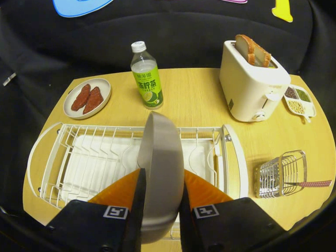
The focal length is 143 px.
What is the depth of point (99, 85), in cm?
49.7
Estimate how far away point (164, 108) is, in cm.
41.5
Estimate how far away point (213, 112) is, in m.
0.380
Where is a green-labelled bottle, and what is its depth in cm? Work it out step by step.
Pixel: (146, 78)
Edges: (134, 77), (159, 73)
Apparent span = sqrt((159 - 134)^2 + (77 - 73)^2) = 25 px
True span ≈ 5.8 cm
Distance from the camera = focal length * true span / apparent span = 143 * 5.8 / 25 = 33.2 cm
